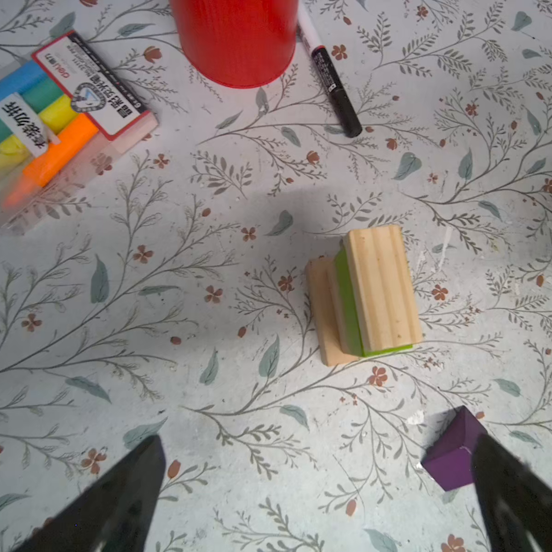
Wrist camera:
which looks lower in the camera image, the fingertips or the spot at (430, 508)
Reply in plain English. In the camera image, the spot at (430, 508) appears lower than the fingertips.
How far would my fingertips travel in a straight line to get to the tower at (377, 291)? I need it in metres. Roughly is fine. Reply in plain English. Distance from the claw tips to the tower at (377, 291) is estimated at 0.08 meters.
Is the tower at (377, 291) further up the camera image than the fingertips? Yes.
